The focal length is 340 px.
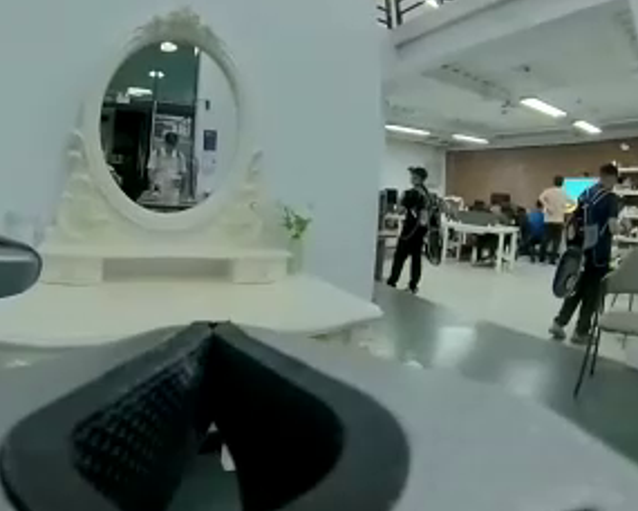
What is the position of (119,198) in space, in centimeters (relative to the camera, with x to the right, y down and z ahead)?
(-56.9, -14.5, 84.8)

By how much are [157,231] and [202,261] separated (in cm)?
16.9

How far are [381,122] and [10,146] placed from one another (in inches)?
56.11

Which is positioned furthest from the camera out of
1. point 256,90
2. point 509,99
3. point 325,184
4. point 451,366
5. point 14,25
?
point 509,99

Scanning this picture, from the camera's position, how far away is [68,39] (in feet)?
2.101

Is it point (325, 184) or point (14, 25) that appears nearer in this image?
point (14, 25)

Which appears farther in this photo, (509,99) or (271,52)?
(509,99)

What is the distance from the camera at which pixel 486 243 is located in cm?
595.1

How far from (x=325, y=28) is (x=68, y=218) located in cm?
119.0

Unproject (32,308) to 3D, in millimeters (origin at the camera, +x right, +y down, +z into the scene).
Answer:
(-583, 152, 560)

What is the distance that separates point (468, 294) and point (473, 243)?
223.4 centimetres

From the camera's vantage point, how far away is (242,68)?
3.182 ft

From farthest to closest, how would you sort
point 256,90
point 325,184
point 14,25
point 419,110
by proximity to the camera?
point 419,110 > point 325,184 > point 256,90 > point 14,25

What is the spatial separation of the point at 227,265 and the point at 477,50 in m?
3.280

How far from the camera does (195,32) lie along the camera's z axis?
844 millimetres

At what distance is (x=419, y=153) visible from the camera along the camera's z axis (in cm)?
599.1

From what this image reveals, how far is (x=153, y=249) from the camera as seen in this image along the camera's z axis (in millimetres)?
892

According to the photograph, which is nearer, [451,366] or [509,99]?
[451,366]

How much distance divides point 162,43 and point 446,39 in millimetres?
3090

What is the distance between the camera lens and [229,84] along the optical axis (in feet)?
3.218

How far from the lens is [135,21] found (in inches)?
29.15

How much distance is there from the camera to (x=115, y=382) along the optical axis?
72 millimetres

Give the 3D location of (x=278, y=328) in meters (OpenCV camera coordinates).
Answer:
(-0.081, 0.156, 0.736)
